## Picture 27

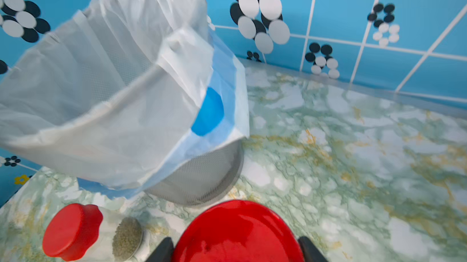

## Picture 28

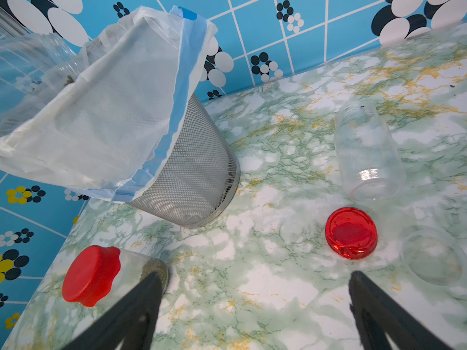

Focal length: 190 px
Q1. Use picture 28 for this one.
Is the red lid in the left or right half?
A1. Left.

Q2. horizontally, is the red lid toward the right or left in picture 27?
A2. Left.

